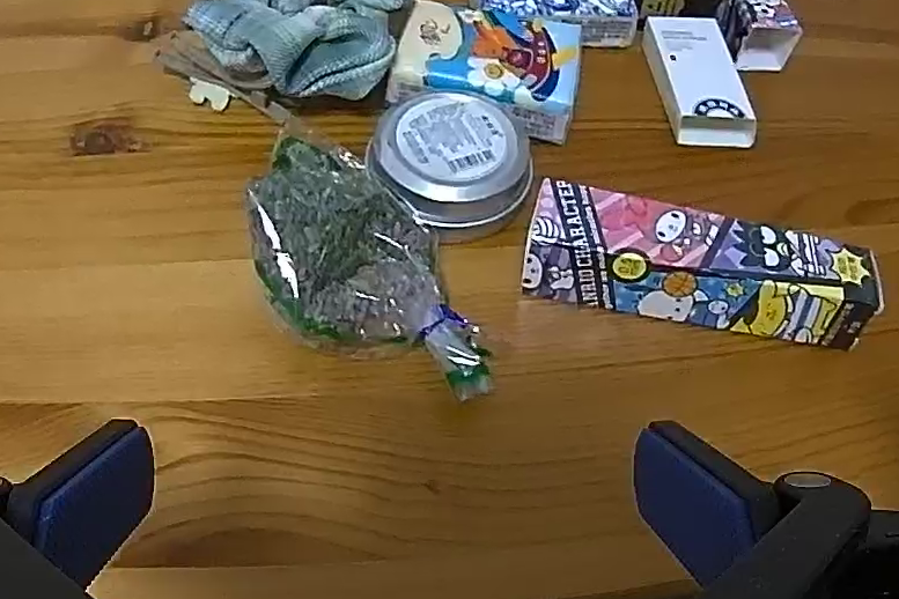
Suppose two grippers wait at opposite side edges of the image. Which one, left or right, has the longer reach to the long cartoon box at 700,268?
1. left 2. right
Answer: 1
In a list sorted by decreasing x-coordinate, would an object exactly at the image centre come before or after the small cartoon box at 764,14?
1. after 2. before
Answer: 1
